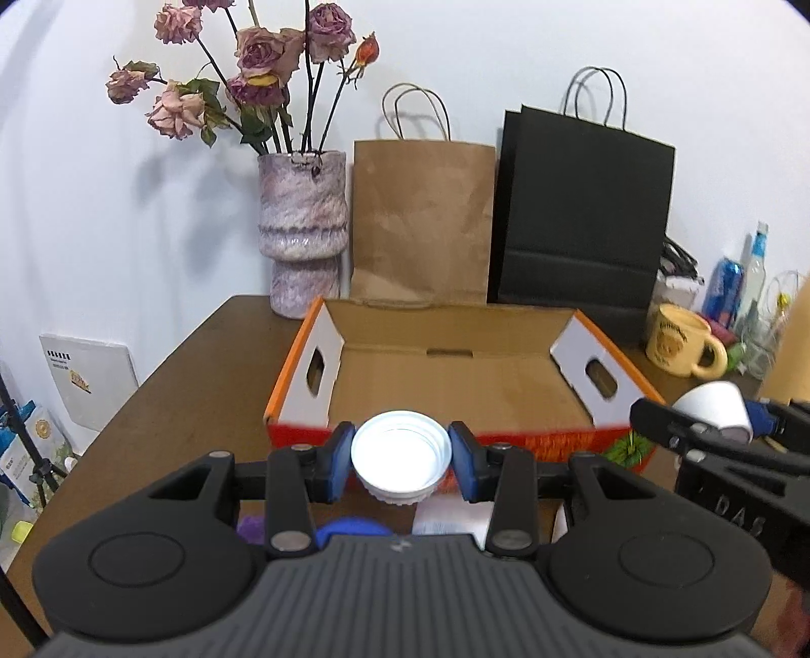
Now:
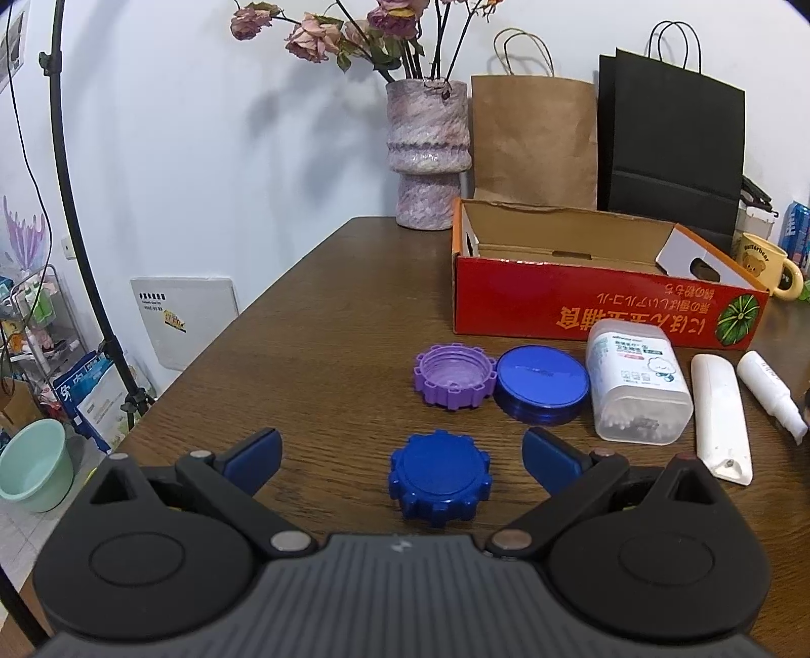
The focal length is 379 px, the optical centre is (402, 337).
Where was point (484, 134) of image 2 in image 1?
[365, 208]
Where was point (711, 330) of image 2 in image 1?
hidden
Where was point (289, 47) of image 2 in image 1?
[150, 123]
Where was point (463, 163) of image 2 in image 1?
[336, 246]
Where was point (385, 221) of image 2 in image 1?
[264, 302]
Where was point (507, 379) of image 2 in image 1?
hidden
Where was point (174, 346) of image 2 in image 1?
[83, 404]
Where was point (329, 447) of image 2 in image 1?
hidden
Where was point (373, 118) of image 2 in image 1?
[253, 187]
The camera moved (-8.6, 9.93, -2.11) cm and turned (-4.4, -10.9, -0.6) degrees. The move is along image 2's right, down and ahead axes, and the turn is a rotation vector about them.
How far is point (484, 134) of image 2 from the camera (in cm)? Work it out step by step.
Same point in image 1: (365, 208)
Lens distortion: too large to triangulate
Depth ≈ 54.4 cm
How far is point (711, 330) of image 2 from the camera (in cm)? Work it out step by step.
Same point in image 1: hidden, so can't triangulate
Depth ≈ 27.2 cm
